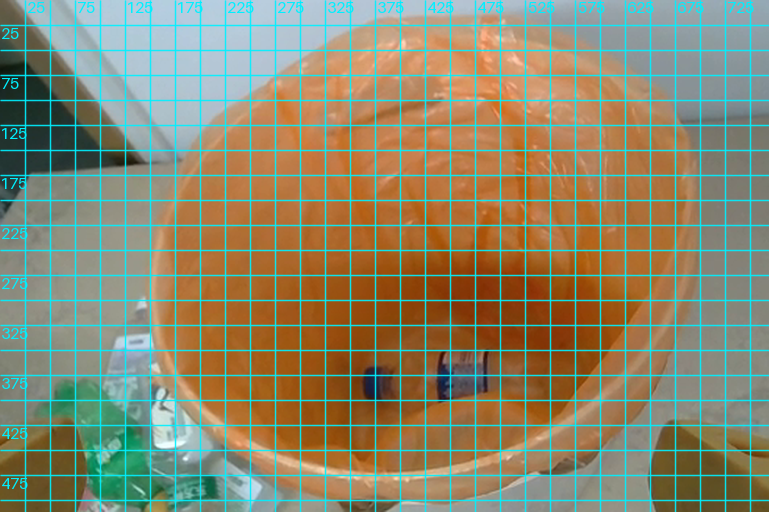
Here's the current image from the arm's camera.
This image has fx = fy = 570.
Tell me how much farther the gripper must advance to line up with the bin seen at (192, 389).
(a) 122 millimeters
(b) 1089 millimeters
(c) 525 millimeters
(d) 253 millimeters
a
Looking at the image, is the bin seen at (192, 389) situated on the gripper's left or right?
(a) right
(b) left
b
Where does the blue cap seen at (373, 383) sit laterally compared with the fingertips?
Right 5 millimeters.
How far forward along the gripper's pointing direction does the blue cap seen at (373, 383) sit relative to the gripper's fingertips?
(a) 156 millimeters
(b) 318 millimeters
b
